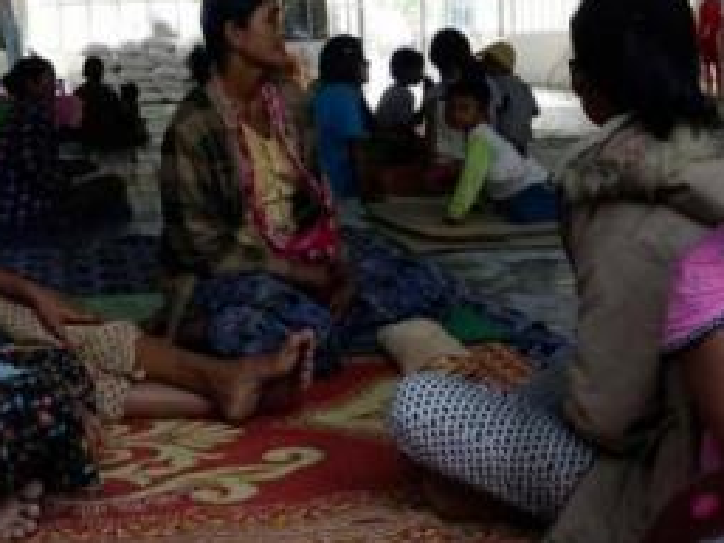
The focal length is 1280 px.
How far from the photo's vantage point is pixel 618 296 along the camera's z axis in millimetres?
1708

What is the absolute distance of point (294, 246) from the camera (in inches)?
124

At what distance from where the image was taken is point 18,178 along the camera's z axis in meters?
5.75

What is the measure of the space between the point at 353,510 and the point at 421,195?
4.17 m

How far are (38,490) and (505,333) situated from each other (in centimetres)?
170

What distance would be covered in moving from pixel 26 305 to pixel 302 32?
51.9 feet

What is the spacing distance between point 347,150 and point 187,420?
3.92 m

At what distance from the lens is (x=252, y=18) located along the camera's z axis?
2.92 m

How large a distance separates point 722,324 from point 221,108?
192cm

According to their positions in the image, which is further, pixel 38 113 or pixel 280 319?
pixel 38 113

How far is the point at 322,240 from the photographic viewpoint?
3.20 meters

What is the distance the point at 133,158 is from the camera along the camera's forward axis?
30.5 feet

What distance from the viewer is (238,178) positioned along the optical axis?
3022mm

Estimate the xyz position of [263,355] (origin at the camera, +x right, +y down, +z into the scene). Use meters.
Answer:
(-0.22, 0.18, 2.79)

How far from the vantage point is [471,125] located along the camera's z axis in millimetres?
5592

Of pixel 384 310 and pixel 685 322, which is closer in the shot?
pixel 685 322

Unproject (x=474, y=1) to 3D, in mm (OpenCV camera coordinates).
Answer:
(1679, -4040, 19025)

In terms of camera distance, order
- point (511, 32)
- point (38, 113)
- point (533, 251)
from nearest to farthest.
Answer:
point (533, 251) → point (38, 113) → point (511, 32)

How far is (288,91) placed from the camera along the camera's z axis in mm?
3226

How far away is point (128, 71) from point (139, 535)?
50.9ft

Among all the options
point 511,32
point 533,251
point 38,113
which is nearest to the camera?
point 533,251

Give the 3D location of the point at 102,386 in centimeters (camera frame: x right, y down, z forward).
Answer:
(-56, 25, 276)

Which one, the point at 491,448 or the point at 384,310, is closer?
the point at 491,448
